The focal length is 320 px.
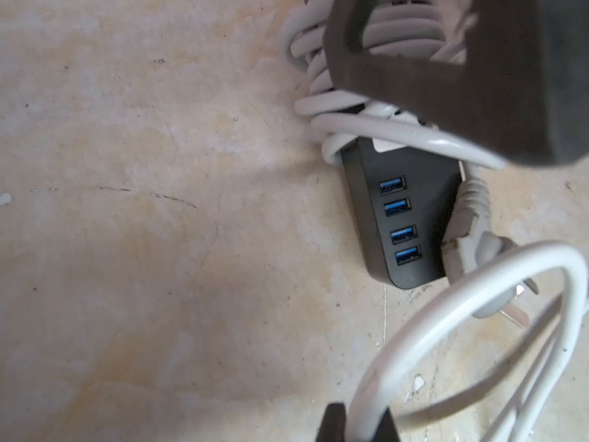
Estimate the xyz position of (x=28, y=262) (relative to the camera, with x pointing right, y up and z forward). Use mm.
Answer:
(-122, -19, 179)

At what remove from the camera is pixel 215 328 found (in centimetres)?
16.9

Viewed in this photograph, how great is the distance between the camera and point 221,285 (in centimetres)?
17.5

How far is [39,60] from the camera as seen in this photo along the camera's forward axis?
0.674 feet

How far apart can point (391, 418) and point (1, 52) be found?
9.94 inches

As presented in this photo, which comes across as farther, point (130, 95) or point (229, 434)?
point (130, 95)

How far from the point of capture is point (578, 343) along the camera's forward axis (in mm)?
163

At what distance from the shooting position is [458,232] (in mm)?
130

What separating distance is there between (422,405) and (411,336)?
11.5 cm

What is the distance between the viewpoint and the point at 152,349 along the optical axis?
0.17 meters

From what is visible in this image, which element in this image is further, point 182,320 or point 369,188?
point 182,320

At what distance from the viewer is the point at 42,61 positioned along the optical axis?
0.674 ft

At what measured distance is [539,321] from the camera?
0.17 meters

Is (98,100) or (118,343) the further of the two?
(98,100)

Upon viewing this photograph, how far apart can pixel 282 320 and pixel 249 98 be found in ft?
0.40

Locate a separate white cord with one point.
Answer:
[486, 270]

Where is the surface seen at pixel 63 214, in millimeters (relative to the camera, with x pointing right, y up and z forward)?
(-111, 2, 185)

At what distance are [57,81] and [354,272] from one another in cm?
18.6
